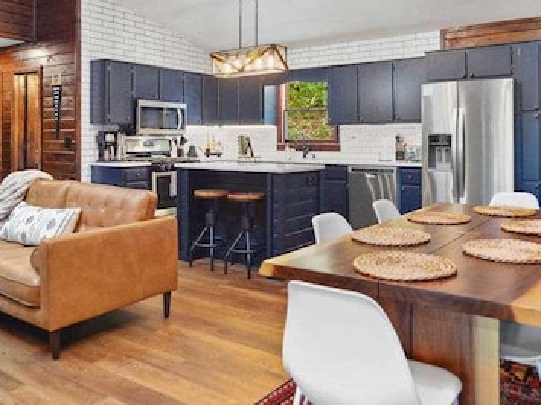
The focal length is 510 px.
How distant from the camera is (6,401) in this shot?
254cm

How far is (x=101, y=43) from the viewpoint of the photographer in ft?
19.7

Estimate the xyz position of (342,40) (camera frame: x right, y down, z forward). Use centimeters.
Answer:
(93, -209, 632)

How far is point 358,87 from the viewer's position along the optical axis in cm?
603

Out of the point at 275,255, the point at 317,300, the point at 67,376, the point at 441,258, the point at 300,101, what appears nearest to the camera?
the point at 317,300

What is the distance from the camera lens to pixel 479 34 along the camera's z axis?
5274 millimetres

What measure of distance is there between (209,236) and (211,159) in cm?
246

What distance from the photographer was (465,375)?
5.34 feet

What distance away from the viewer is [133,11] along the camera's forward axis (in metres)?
6.24

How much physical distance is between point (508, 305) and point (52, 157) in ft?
19.5

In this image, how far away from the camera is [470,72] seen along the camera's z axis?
493 cm

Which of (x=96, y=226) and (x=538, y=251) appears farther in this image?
(x=96, y=226)

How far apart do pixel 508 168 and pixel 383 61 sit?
6.57ft

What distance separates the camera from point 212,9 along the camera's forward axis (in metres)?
5.96

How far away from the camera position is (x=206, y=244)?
4954 mm

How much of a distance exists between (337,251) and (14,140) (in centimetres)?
611

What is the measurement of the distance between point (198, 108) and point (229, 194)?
268 cm

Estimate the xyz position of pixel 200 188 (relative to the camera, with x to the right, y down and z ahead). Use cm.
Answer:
(-66, -15, 500)

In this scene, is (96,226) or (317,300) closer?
(317,300)

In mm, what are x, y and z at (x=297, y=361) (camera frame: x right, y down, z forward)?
(87, 468, 1547)

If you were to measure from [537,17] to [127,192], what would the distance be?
4.36 metres

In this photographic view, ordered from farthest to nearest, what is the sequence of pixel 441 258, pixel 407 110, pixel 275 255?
pixel 407 110 > pixel 275 255 > pixel 441 258

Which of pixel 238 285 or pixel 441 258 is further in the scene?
pixel 238 285
